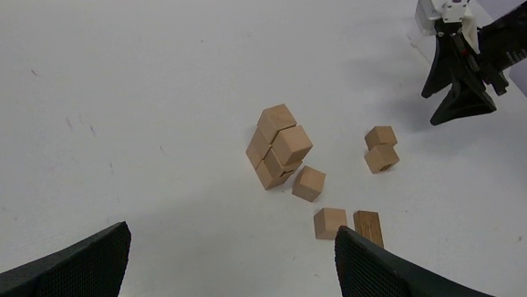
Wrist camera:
With the gripper held fixed, is a leftward move what the wood block at column 309, row 185 needs to line up with it?
Answer: yes
Is the cube at column 293, row 143 offset to the left relative to the end effector?
Answer: no
